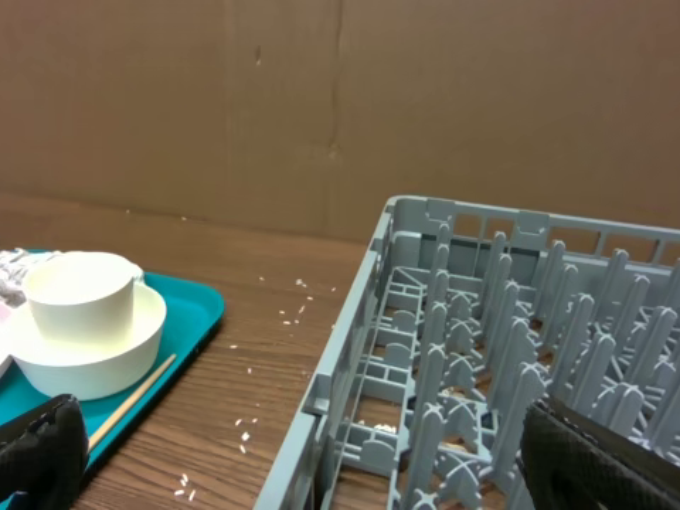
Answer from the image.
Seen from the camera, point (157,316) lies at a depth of fourteen inches.
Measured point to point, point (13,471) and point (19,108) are thirty-one inches apart.
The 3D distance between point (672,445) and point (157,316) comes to fifteen inches.
